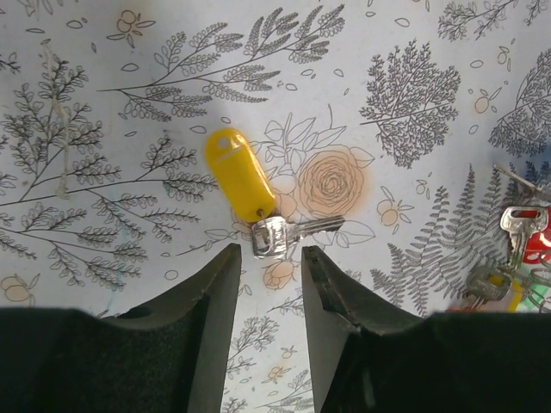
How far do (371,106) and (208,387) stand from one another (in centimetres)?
14.6

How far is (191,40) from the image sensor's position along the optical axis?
0.141 metres

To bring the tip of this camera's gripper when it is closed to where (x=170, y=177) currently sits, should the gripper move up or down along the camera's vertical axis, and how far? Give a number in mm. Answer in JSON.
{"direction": "up", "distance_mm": 34}

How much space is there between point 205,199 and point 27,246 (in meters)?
0.082

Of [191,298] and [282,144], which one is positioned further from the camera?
[282,144]

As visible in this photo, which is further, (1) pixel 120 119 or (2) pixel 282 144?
(2) pixel 282 144

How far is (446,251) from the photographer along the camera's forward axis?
0.214 m

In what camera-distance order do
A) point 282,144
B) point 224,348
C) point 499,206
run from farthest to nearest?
point 499,206, point 282,144, point 224,348

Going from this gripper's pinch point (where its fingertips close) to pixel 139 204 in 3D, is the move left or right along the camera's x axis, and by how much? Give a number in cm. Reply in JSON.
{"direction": "left", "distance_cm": 6.1}

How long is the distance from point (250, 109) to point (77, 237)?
0.100m

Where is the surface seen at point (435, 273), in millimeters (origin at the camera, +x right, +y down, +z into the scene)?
(103, 41, 218)

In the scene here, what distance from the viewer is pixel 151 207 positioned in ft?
0.518

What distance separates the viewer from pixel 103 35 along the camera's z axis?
0.434 feet

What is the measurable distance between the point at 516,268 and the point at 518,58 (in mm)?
134

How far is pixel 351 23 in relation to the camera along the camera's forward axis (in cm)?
15.5

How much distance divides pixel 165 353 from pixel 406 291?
19.4cm

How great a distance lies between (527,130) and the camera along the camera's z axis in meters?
0.201

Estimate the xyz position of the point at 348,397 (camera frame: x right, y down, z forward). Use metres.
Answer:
(0.015, 0.039, 0.069)

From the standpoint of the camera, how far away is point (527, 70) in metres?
0.188

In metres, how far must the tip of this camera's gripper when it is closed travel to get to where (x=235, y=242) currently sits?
0.031

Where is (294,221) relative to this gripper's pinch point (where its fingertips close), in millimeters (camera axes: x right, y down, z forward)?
(13, -13, 30)

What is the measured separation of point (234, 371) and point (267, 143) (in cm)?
13.7

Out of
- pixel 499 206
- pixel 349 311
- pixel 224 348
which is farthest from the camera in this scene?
pixel 499 206

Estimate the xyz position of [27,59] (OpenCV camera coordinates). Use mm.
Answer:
(-97, -59, 128)

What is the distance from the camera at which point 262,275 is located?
18.5 centimetres

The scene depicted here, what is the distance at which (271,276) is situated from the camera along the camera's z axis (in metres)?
0.187

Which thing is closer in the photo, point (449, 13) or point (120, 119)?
point (120, 119)
